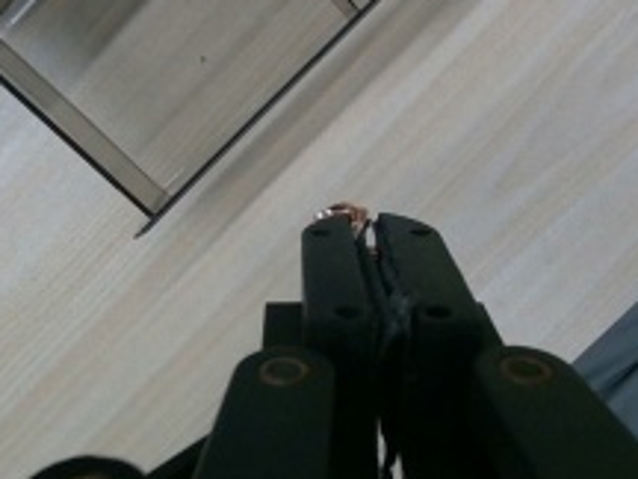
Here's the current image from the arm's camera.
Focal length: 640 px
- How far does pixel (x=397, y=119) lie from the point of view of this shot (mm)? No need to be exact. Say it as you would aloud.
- two hundred ten millimetres
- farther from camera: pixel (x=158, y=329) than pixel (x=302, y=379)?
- yes
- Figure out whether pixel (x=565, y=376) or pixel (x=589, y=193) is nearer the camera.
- pixel (x=565, y=376)
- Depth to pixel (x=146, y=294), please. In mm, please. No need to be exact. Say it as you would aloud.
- two hundred sixteen millimetres
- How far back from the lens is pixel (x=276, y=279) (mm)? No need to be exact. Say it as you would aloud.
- two hundred eighteen millimetres
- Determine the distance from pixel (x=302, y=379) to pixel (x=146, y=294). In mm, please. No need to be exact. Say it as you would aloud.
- one hundred fifty-five millimetres
